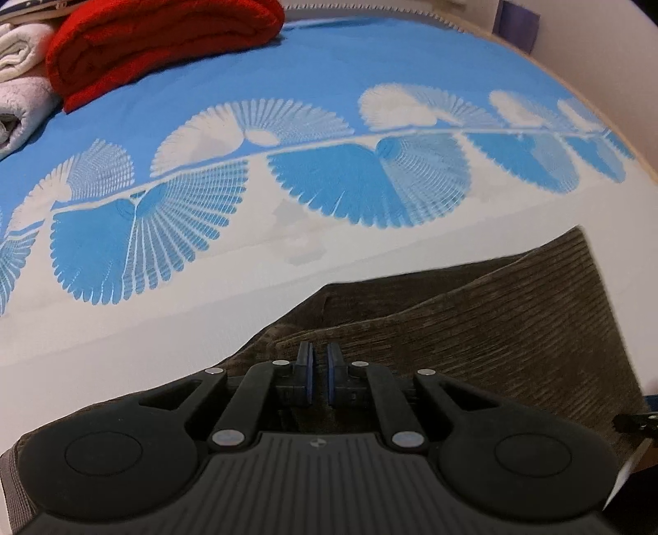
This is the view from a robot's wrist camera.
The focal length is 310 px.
far object the spot at [129, 111] vs the spot at [193, 351] ... the spot at [129, 111]
viewer distance to the spot at [341, 128] ... 38.8 centimeters
distance camera to the folded red blanket at [156, 41] ... 46.1 centimeters
deeper of the spot at [370, 334] and the spot at [221, 227] ... the spot at [221, 227]
depth order the spot at [548, 139] vs the spot at [527, 372] - farther ... the spot at [548, 139]
estimated 3D distance, the folded red blanket at [156, 41] to the spot at [548, 139] ... 84.3 centimeters
